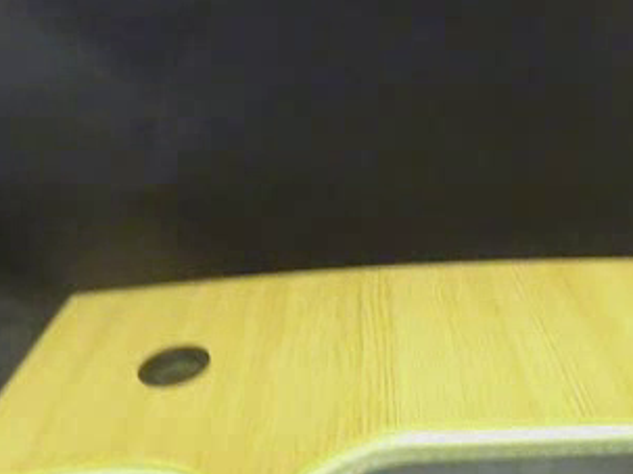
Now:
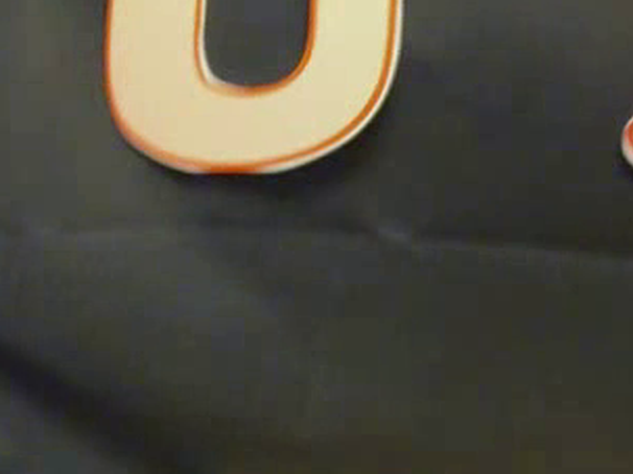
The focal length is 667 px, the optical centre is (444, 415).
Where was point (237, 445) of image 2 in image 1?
[85, 233]
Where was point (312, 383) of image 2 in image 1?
[155, 130]
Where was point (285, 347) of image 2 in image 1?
[119, 95]
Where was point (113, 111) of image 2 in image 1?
out of view
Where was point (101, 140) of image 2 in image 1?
out of view
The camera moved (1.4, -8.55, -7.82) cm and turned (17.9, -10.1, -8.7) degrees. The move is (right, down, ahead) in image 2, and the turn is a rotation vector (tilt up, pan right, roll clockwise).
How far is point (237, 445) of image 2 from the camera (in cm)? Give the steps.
Match in image 1: (85, 233)
Lens distortion: too large to triangulate
Depth ≈ 63.7 cm
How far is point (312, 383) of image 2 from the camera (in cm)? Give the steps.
Match in image 1: (155, 130)
Lens distortion: too large to triangulate
Depth ≈ 58.9 cm
